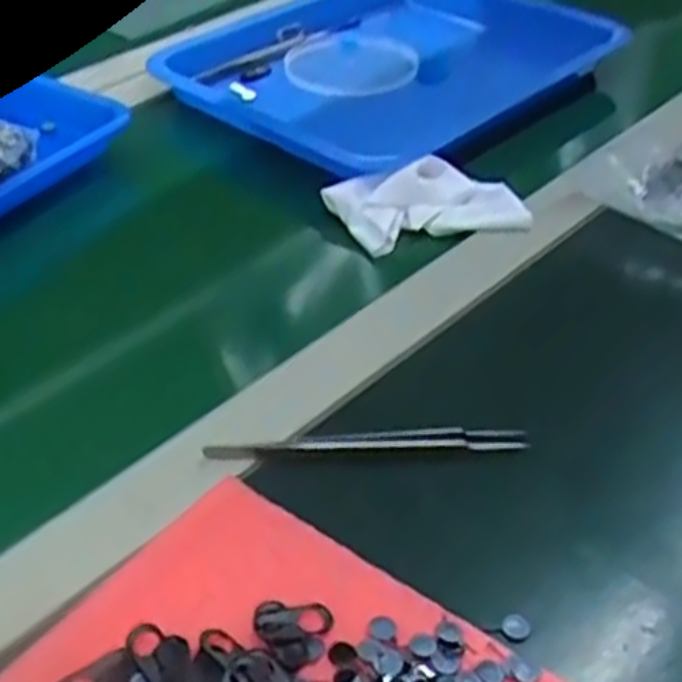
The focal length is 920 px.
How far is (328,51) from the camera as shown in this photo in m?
0.831

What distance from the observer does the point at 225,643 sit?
0.352 metres

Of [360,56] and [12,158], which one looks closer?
[12,158]

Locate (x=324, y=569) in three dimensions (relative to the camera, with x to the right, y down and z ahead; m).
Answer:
(-0.007, 0.097, 0.385)

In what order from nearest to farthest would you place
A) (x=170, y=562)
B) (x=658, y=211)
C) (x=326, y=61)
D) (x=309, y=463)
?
(x=170, y=562) → (x=309, y=463) → (x=658, y=211) → (x=326, y=61)

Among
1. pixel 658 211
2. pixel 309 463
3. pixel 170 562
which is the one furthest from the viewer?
pixel 658 211

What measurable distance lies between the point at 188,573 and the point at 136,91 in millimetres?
479

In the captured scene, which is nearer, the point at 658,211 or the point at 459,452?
the point at 459,452

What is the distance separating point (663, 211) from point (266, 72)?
366 millimetres

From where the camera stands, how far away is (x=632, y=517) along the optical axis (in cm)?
42.8

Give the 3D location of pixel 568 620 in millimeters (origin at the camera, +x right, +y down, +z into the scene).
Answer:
(93, 115, 380)

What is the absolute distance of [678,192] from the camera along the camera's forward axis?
2.067 ft

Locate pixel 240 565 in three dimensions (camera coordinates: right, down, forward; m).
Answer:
(-0.043, 0.096, 0.385)

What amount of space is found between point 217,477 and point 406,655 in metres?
0.126

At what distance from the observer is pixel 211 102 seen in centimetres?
70.3

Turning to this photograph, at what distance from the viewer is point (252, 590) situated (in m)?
0.374

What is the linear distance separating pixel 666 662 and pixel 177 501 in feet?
0.710

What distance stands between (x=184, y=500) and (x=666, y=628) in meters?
0.212

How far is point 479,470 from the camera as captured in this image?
1.428 feet

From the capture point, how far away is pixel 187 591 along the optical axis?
0.370 m

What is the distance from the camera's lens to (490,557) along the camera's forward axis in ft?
1.306

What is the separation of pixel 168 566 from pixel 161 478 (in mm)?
54

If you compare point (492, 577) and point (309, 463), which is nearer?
point (492, 577)
